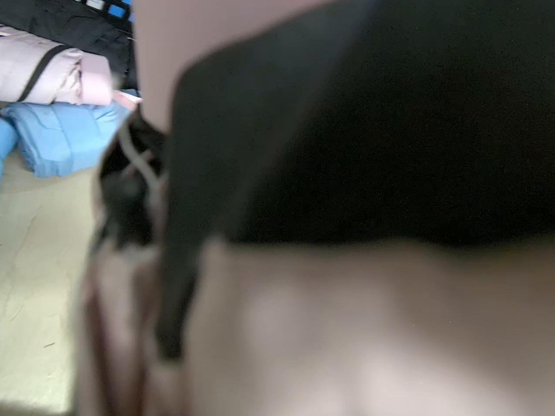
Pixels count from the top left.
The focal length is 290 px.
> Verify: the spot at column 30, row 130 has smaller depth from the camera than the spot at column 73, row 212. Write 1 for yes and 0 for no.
1
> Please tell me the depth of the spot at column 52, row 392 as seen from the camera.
21.8 cm
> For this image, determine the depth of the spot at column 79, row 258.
24.6 cm
